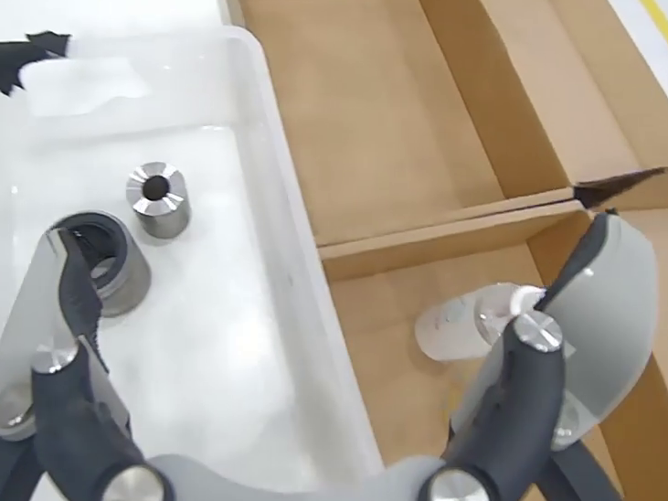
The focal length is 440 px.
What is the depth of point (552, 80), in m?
0.389
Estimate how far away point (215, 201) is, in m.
0.339
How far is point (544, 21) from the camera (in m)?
0.462
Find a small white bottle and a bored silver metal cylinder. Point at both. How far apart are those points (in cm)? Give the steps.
Small white bottle: pixel (463, 322), depth ≈ 25.7 cm
Bored silver metal cylinder: pixel (159, 201), depth ≈ 28.0 cm
Gap across the image ≈ 20.1 cm
Depth gap = 28.0 - 25.7 = 2.3 cm
Total distance = sqrt(gap across the image^2 + depth gap^2) = sqrt(20.1^2 + 2.3^2) = 20.2 cm
